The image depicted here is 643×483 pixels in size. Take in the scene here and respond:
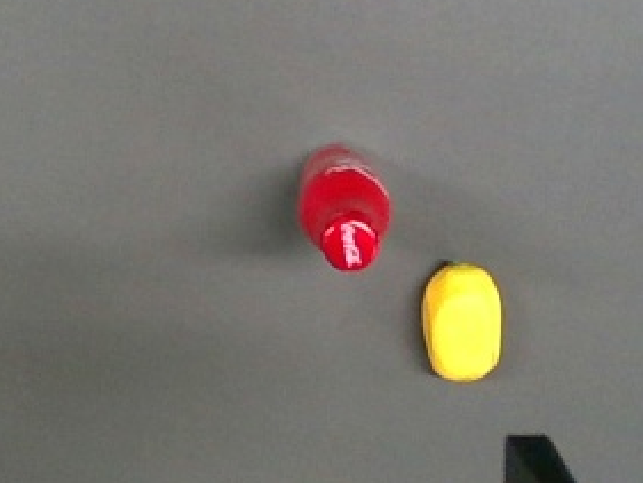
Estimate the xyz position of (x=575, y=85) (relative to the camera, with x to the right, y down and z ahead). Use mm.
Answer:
(170, -105, 591)

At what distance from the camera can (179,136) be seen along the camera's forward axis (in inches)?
23.29

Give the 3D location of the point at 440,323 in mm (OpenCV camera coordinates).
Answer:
(76, 52, 582)

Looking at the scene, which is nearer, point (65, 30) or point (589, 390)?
point (65, 30)

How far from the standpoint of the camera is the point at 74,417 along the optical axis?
636 millimetres

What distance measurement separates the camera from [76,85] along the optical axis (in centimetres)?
58.2

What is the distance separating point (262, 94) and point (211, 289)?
14.0 cm

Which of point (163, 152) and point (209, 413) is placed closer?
point (163, 152)

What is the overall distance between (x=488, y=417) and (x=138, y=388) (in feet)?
0.81

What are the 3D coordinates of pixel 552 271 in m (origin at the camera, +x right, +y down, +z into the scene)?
(0.159, 0.019, 0.620)

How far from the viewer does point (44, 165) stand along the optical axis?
1.949 ft

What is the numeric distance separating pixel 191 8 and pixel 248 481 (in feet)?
1.11

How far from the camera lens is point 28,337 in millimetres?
622

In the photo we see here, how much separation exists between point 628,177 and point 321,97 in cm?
21.6

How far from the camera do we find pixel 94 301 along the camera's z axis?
617 millimetres

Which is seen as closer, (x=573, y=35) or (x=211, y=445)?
(x=573, y=35)

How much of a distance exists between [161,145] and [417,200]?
178mm

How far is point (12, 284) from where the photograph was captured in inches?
24.12

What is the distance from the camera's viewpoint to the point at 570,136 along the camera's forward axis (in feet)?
1.97

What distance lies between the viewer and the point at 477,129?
596mm

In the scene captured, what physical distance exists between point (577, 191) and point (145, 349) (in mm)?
319
